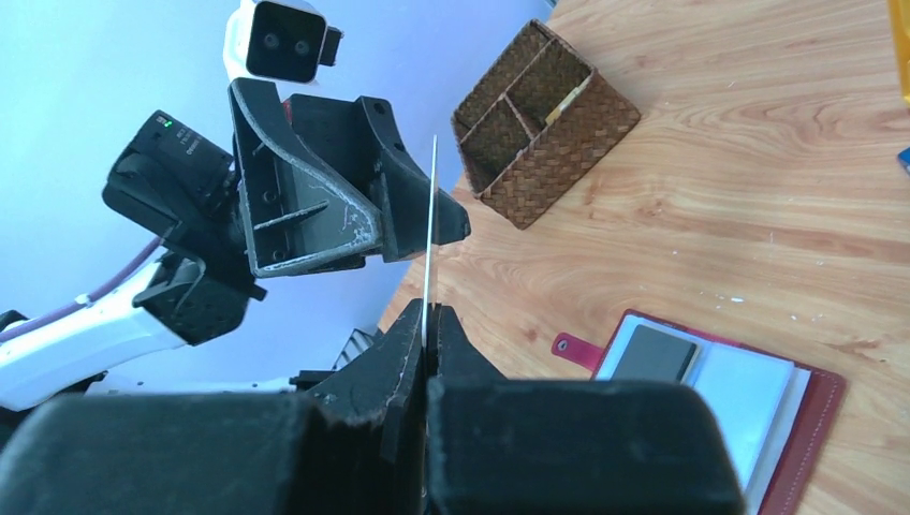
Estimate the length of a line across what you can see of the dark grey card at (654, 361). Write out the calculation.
Physical size ~ 4.9 cm
Edges: (625, 350), (685, 373)
Size in pixels = sqrt((685 - 625)**2 + (373 - 350)**2) = 64 px
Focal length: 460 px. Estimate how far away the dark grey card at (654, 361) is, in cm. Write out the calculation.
Depth = focal length * physical size / size in pixels = 460 * 4.9 / 64 = 35.2 cm
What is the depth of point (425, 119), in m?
0.80
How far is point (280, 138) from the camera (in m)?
0.22
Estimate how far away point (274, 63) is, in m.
0.26
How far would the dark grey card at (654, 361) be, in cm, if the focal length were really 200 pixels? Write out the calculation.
Depth = focal length * physical size / size in pixels = 200 * 4.9 / 64 = 15.3 cm
